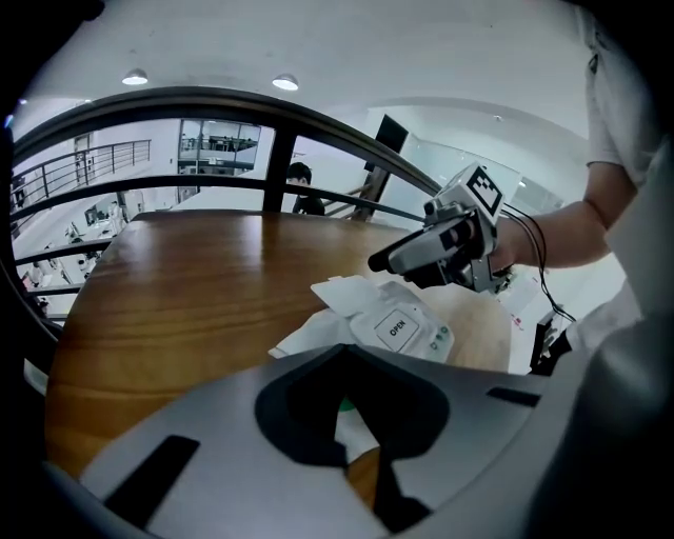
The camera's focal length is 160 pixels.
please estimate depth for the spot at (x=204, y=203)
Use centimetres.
Around 125.5 cm
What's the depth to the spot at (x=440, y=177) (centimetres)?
Around 294.2 cm
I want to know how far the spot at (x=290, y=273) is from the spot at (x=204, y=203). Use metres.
Around 1.790 m
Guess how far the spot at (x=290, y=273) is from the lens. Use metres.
Around 0.230 m
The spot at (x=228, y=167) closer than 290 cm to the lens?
No
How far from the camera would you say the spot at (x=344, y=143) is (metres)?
Around 0.425 m
